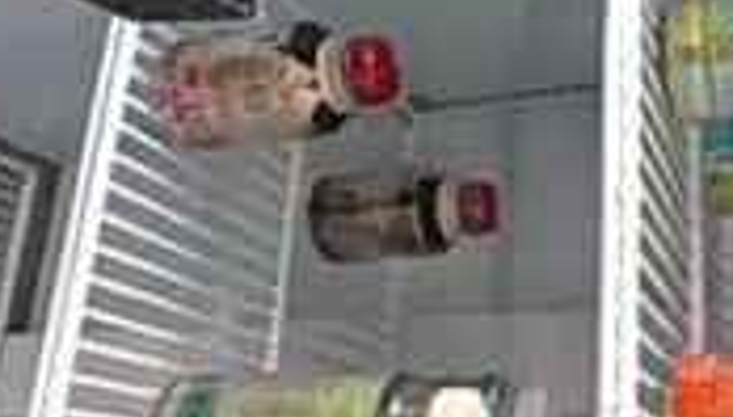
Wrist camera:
[request] Judging from the image, how far is the spot at pixel <714, 2> from the spot at pixel <73, 2>?
A) 93.4 centimeters
B) 49.5 centimeters
[reply] B
[request] Please tell me whether the spot at pixel <473, 61> or the spot at pixel <427, 381> is farther from the camera.
A) the spot at pixel <473, 61>
B) the spot at pixel <427, 381>
[reply] A
[request] Depth reading at the spot at pixel <537, 2>?
A) 7.1 centimeters
B) 31.4 centimeters
C) 14.9 centimeters
D) 66.0 centimeters
[reply] D
